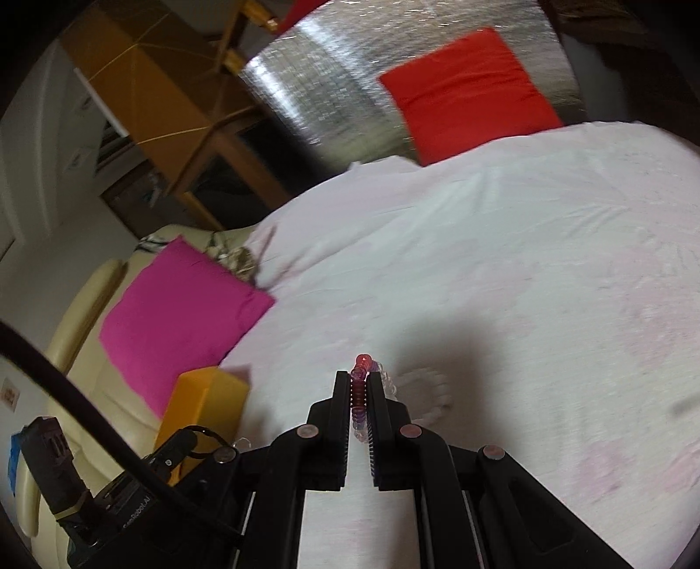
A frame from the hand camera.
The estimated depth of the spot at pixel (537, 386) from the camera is 15.2 cm.
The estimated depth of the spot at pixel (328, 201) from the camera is 53.6 cm.
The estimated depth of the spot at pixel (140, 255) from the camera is 74.5 cm.
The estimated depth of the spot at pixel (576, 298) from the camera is 16.4 cm.
